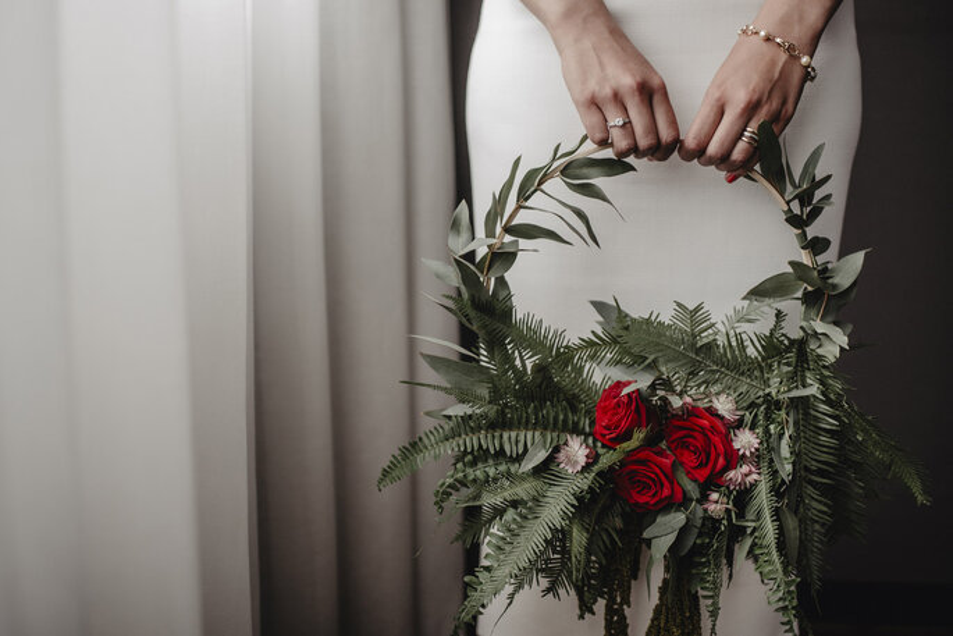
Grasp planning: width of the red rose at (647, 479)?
About 1.7 inches.
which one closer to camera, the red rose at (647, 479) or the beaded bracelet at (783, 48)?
The red rose.
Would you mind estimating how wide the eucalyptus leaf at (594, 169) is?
About 0.6 inches.
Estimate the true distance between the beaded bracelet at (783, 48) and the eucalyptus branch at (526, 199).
About 8.9 inches.
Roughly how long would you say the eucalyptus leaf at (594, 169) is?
About 2.2 inches.
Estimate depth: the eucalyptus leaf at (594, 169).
About 25.7 inches.
